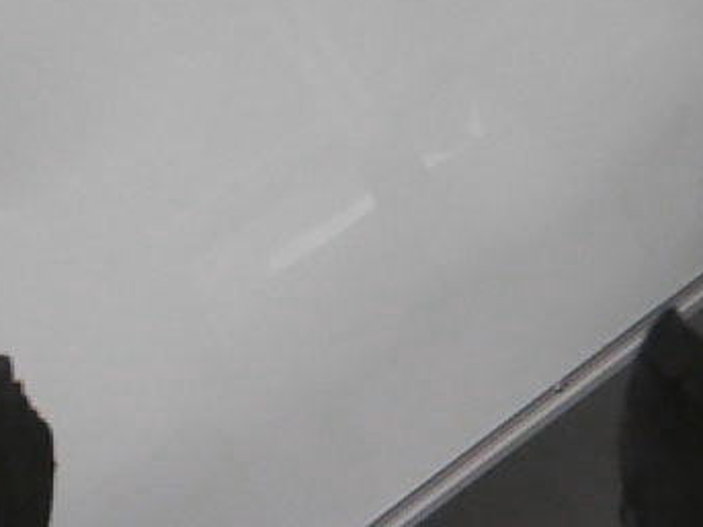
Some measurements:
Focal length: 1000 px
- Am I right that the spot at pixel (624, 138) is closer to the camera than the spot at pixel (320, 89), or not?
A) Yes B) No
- B
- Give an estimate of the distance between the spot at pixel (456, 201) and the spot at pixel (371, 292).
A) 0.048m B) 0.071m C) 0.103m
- A
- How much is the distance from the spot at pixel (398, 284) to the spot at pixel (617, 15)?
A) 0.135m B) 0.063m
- A
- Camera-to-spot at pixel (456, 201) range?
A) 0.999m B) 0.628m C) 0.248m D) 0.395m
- D
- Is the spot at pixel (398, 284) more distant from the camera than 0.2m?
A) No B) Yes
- B
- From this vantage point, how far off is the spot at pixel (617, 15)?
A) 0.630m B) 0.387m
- B
